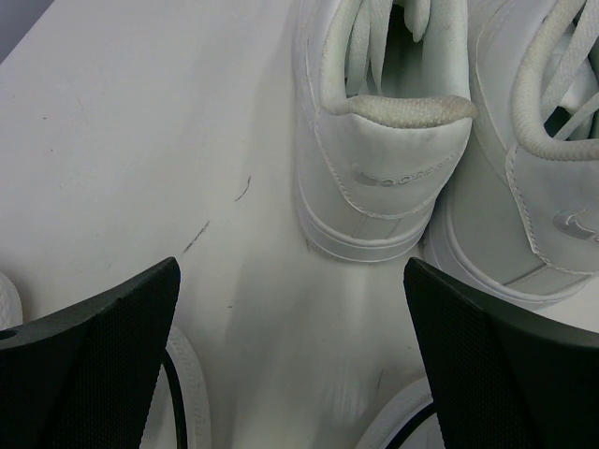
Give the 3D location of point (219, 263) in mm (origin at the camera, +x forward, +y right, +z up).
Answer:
(207, -46, -21)

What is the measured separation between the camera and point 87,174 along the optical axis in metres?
0.23

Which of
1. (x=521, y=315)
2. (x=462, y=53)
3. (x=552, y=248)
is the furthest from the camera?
(x=462, y=53)

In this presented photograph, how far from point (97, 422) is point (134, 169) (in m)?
0.18

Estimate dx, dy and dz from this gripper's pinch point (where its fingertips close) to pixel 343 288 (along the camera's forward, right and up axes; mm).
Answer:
(51, 26, -16)

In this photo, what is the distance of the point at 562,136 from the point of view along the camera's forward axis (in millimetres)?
157

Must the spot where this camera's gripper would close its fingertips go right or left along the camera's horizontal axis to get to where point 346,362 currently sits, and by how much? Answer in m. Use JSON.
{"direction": "right", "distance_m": 0.027}

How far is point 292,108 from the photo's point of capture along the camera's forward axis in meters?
0.26

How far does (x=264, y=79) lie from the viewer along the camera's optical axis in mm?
270

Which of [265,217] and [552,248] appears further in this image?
[265,217]

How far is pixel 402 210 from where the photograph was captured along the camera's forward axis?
0.480 ft

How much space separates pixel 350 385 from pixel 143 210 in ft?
0.51

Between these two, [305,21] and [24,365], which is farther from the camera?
[305,21]

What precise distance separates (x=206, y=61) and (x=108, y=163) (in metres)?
0.11

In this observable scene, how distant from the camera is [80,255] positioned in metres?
0.21

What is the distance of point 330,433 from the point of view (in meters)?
0.17

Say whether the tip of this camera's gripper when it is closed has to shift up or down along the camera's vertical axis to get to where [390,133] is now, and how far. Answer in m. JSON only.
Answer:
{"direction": "up", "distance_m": 0.047}

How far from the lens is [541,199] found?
12.1 centimetres

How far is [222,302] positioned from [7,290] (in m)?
0.11

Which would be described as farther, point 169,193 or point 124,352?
point 169,193

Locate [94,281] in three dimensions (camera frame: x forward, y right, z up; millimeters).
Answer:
(203, -114, -30)

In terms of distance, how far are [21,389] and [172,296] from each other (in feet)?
0.25

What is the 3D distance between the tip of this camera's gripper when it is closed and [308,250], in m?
0.06

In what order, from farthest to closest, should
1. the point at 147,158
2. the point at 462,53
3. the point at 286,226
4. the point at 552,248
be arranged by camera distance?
the point at 147,158 → the point at 286,226 → the point at 462,53 → the point at 552,248

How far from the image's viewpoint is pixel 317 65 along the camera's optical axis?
158 mm

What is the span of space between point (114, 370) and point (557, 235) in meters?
0.14

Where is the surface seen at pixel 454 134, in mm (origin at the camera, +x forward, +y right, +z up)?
(114, 48, 29)
